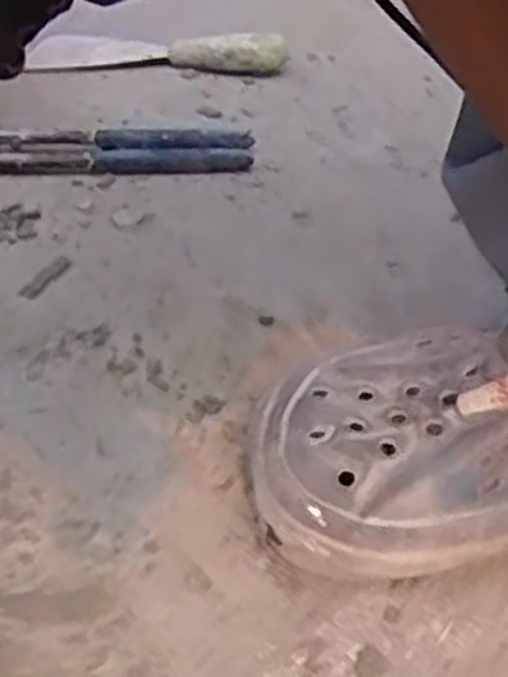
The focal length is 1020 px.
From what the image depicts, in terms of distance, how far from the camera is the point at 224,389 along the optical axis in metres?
0.496

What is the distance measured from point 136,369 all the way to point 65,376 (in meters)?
0.035

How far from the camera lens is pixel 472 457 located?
1.313ft

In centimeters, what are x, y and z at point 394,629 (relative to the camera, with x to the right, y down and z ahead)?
(5.2, 10.7, 39.8)

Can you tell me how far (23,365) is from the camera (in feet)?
1.675

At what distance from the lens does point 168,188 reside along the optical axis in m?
0.639

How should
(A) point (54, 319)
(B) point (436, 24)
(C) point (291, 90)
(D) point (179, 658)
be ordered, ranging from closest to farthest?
1. (B) point (436, 24)
2. (D) point (179, 658)
3. (A) point (54, 319)
4. (C) point (291, 90)

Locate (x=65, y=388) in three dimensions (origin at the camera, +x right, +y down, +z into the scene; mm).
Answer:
(-92, 24, 500)

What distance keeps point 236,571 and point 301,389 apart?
7.8cm

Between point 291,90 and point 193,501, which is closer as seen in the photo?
point 193,501

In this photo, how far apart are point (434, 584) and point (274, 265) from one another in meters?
0.220

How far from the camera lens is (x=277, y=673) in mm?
382

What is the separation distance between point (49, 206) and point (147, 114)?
0.456 ft

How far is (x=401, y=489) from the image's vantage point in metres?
0.397

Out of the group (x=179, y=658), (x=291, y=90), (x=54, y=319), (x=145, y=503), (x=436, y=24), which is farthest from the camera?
(x=291, y=90)

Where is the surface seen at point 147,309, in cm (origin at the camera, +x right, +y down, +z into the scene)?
(-5.7, -1.6, 54.4)

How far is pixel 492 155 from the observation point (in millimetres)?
380

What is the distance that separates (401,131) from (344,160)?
6.1cm

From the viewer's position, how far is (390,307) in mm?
548

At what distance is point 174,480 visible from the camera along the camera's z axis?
45.2 cm

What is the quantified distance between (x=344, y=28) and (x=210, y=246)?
300 millimetres
